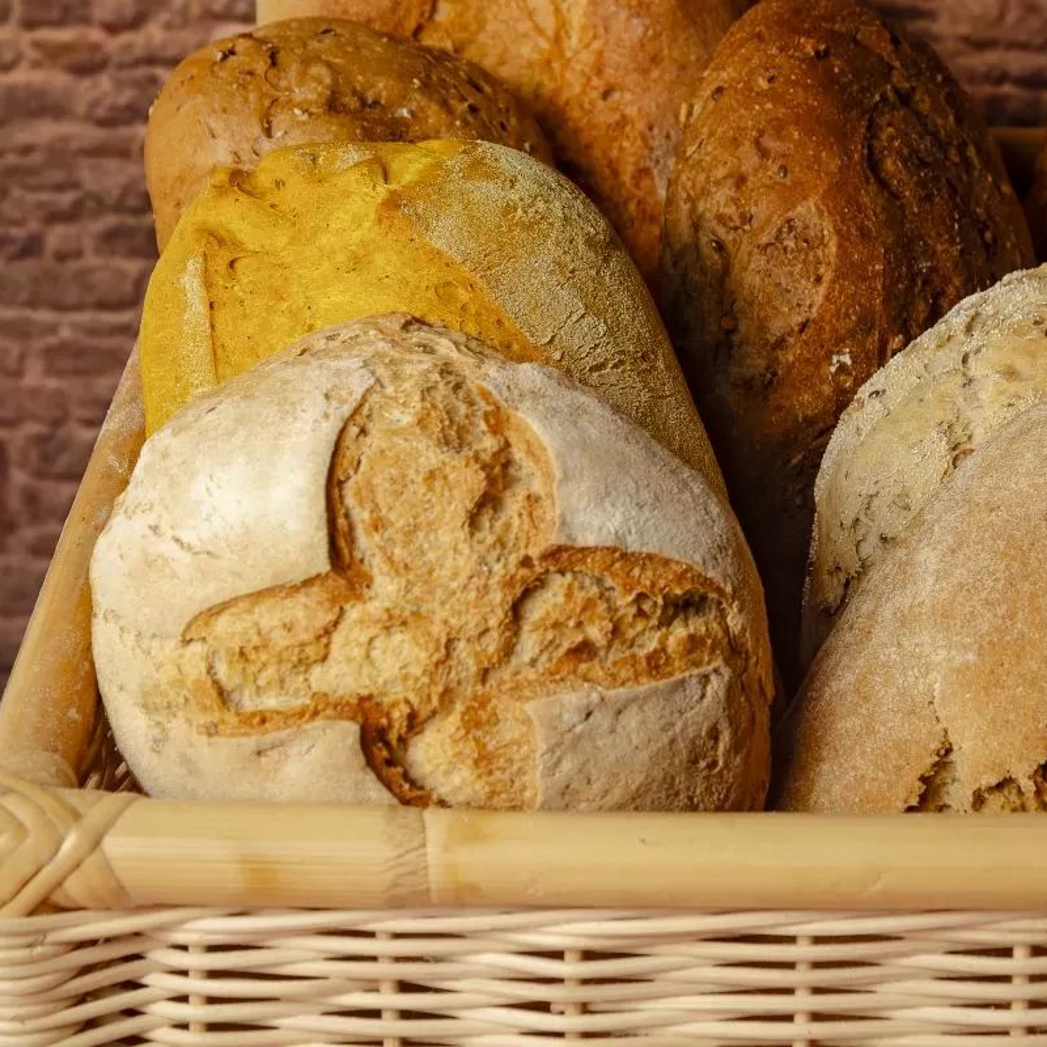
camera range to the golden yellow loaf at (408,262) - 808 mm
